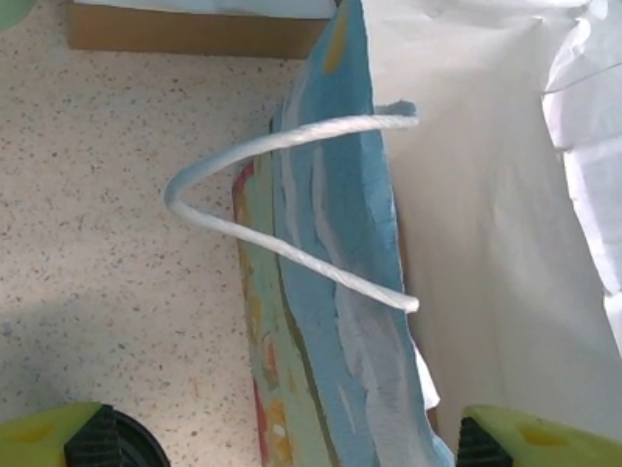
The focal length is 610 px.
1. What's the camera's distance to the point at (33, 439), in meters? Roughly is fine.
0.08m.
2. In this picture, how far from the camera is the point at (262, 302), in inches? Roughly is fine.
15in.
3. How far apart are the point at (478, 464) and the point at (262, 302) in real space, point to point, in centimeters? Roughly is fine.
30cm.
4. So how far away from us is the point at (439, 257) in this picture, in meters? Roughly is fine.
0.41m.
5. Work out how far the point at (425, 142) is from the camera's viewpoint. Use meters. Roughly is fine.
0.39m.
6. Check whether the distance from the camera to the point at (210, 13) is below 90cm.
Yes.
